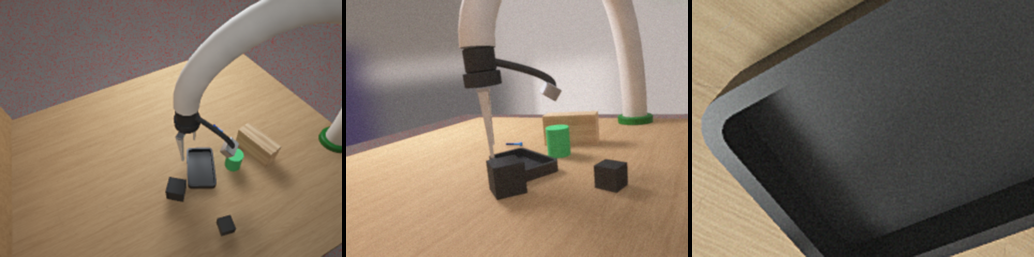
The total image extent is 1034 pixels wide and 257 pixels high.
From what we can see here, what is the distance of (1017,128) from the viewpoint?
12.9 cm

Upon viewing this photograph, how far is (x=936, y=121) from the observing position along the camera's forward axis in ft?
0.426

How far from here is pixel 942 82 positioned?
12.4cm

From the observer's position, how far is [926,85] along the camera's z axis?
0.410 feet

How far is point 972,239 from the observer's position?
0.130 meters
